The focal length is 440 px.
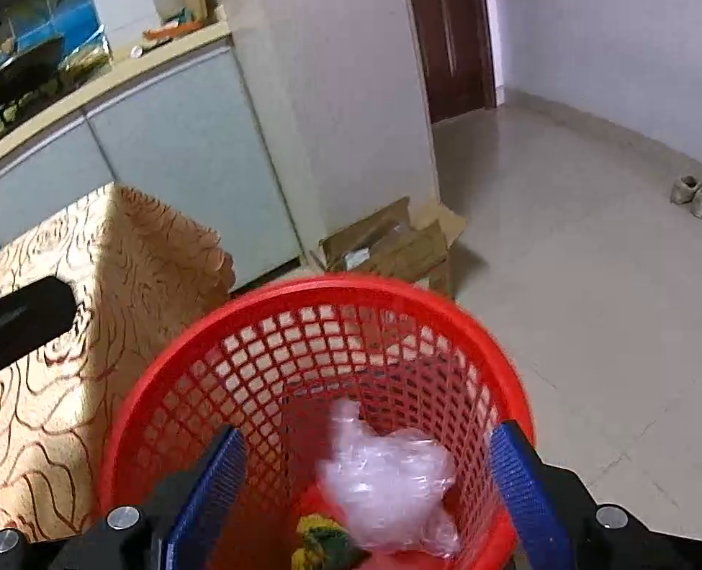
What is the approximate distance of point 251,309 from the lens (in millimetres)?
258

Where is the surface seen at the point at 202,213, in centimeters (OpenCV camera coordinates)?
(-39.6, -19.5, 113.4)

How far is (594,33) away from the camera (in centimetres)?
144.1

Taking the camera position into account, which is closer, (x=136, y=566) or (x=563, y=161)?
(x=136, y=566)

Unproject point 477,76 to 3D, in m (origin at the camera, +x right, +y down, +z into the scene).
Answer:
(0.632, -1.077, 2.028)

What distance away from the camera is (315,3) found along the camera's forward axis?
72.9cm

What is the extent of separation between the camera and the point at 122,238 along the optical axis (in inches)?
16.51

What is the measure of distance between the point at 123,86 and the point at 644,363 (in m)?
1.385

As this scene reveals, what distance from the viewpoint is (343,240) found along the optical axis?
105.3cm

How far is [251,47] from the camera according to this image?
84.0 centimetres

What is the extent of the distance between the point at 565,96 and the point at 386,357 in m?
2.045

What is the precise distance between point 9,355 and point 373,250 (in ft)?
3.258

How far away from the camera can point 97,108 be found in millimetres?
854

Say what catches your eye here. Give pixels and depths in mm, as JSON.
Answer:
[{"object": "red basket", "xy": [314, 309], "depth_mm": 263}]

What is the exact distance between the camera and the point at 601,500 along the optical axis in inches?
26.69

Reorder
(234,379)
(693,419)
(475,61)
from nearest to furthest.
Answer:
(234,379) → (693,419) → (475,61)

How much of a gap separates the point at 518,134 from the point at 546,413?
1.410m

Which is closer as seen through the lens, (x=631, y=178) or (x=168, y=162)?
(x=168, y=162)
